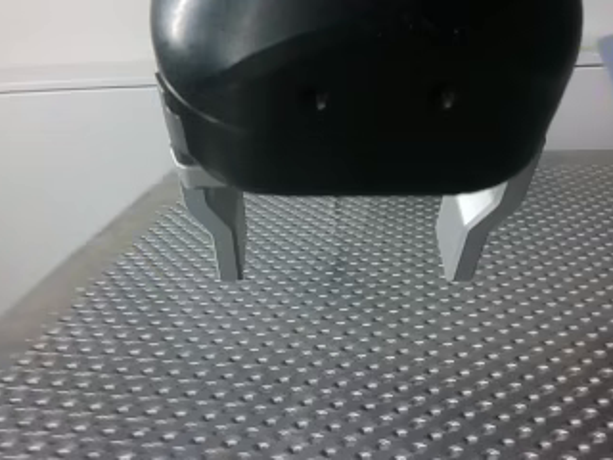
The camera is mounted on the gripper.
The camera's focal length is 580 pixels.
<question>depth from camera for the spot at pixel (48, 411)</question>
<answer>0.384 metres.</answer>
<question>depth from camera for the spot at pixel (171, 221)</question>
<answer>0.667 metres.</answer>
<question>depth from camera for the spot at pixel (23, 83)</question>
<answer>1.419 metres.</answer>
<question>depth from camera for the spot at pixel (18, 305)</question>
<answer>0.514 metres.</answer>
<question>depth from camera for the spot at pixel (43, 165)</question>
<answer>1.507 metres.</answer>
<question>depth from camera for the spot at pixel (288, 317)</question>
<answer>0.467 metres.</answer>
